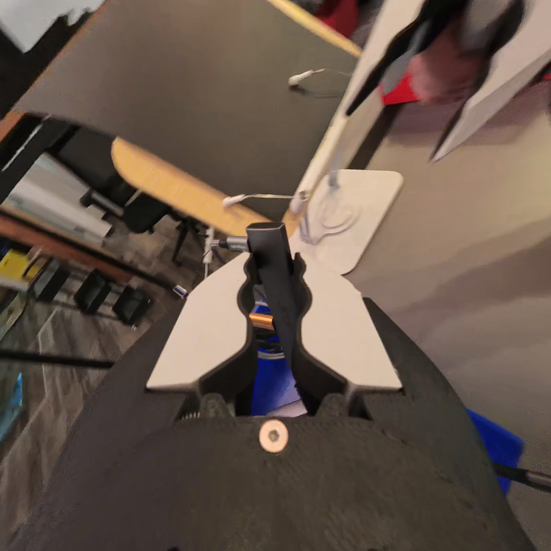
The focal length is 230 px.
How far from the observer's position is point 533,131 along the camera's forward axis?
340mm

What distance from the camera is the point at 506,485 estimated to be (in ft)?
0.63

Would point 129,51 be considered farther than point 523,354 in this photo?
Yes

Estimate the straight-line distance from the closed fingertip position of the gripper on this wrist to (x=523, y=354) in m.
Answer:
0.31

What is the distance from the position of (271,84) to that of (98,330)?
279.4 cm

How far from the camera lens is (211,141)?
0.28 m

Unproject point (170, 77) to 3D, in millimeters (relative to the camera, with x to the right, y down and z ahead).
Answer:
(-136, -256, 299)

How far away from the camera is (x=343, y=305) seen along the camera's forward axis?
89 mm

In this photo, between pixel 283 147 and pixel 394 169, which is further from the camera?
pixel 394 169

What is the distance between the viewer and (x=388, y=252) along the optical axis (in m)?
0.38

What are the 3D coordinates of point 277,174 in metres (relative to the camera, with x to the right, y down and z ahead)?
(0.003, -0.127, 0.290)

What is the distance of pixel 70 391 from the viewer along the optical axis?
6.933 ft

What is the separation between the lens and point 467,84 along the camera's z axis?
0.580 ft

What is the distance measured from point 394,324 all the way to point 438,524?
5.1 cm

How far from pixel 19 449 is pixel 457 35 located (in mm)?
3649

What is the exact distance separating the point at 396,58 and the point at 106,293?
208.2 centimetres

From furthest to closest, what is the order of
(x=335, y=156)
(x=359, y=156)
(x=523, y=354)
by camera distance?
(x=359, y=156)
(x=335, y=156)
(x=523, y=354)

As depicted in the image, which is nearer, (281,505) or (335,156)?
(281,505)

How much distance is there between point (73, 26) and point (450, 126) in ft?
5.32

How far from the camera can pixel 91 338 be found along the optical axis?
7.660 feet

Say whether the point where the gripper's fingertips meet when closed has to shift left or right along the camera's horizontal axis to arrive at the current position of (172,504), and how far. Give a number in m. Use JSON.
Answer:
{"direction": "left", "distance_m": 0.018}

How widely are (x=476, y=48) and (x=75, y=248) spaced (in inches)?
73.88

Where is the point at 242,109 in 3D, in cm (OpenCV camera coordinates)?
(-4.2, -21.4, 29.7)

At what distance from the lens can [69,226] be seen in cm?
312.1

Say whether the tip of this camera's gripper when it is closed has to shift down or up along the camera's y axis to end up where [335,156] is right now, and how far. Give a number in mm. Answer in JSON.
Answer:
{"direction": "up", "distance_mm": 206}

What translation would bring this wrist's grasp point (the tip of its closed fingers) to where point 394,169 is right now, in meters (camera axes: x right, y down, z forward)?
(0.225, -0.190, 0.296)

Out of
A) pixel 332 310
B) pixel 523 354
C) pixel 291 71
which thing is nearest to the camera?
pixel 332 310
